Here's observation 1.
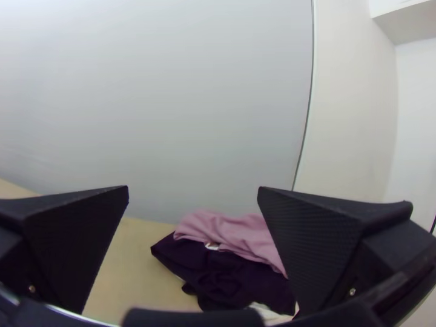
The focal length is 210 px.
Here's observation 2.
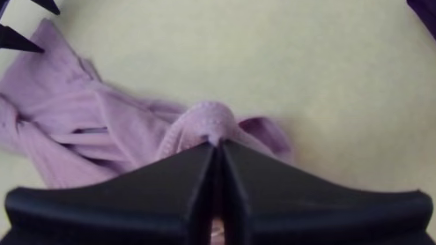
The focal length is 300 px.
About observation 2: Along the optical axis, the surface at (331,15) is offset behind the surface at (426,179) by 6 centimeters.
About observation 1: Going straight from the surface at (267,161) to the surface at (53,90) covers 76 centimeters.
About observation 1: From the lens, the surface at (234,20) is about 60 centimeters away.
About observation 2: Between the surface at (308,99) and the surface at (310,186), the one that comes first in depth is the surface at (310,186).
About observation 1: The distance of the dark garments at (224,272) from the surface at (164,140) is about 42 centimeters.
